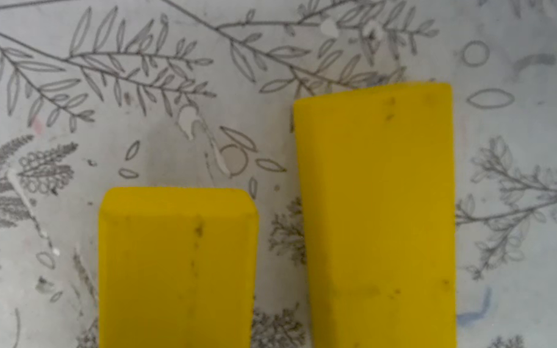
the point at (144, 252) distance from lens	0.07 m
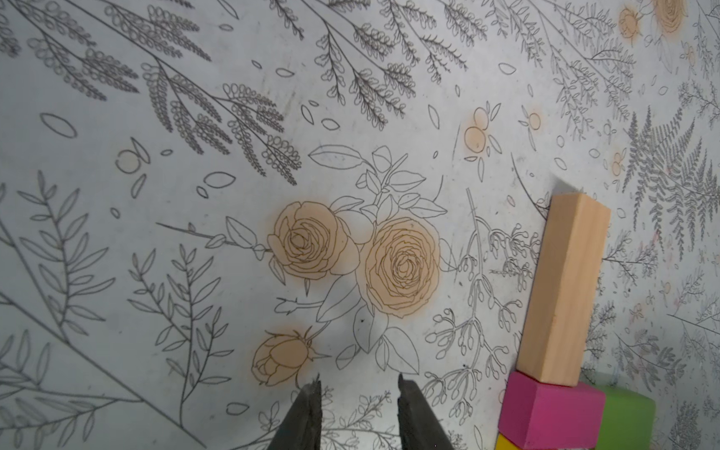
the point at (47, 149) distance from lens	0.07 m
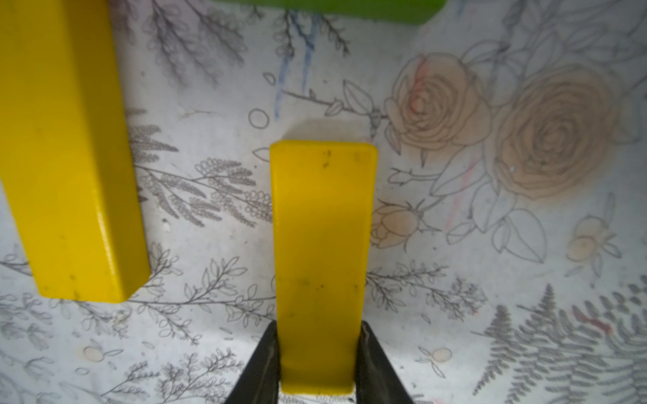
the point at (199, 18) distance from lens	0.07 m
